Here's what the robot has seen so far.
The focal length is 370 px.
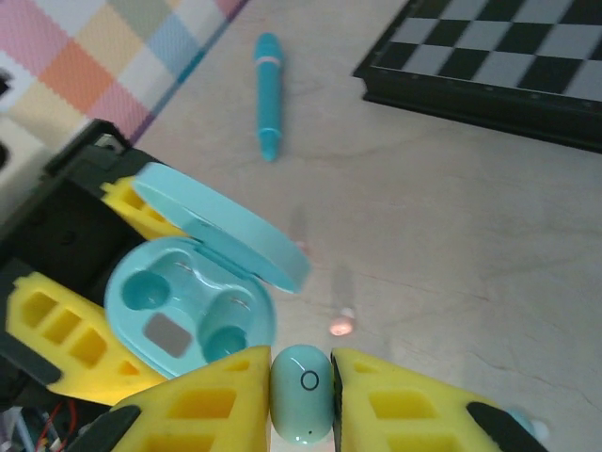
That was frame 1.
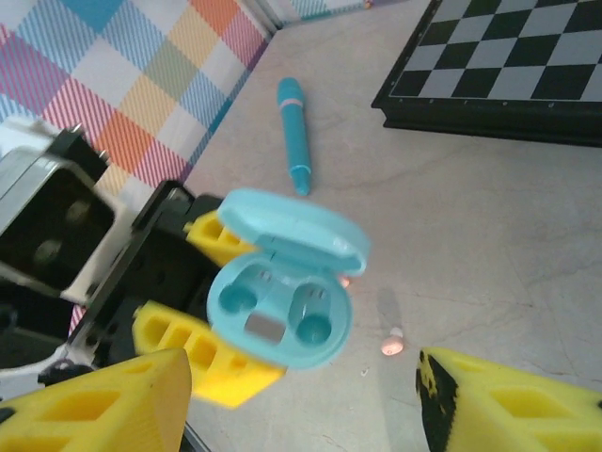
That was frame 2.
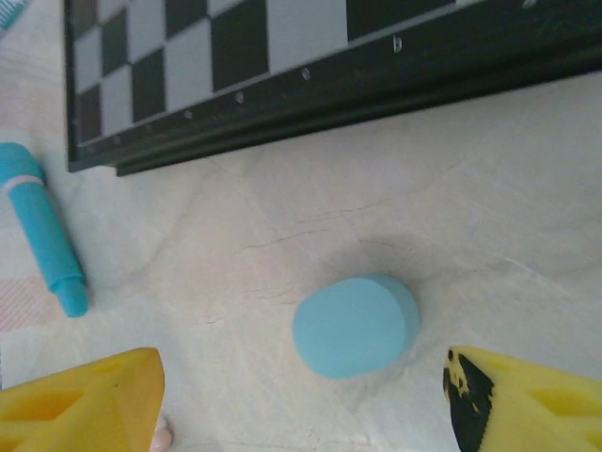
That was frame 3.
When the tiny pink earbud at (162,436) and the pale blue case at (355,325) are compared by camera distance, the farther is the tiny pink earbud.
